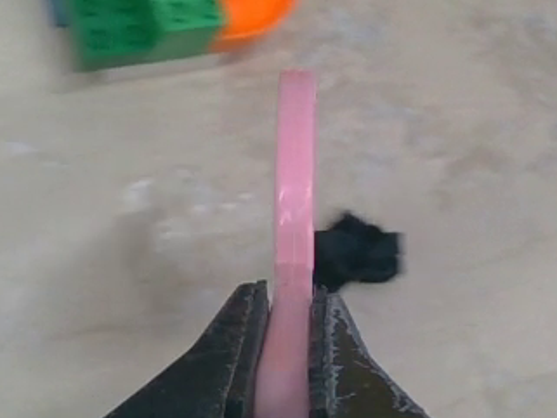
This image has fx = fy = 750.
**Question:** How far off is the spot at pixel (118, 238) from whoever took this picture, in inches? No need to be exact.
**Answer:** 14 inches

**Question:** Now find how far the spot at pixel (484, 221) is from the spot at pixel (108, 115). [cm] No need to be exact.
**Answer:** 23 centimetres

